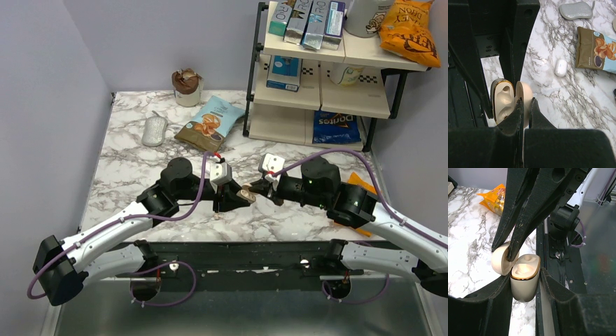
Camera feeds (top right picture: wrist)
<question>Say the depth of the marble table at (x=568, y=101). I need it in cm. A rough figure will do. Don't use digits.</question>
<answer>Forty-five centimetres</answer>
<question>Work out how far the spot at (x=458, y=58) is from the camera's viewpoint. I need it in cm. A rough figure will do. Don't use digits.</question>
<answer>Eleven centimetres</answer>
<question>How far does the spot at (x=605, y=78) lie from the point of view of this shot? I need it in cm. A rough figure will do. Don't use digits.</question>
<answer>Fifty-one centimetres</answer>
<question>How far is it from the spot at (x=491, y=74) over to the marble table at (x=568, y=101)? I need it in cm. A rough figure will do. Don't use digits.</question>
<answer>Twenty-seven centimetres</answer>
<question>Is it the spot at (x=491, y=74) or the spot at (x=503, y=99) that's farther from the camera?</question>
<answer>The spot at (x=491, y=74)</answer>
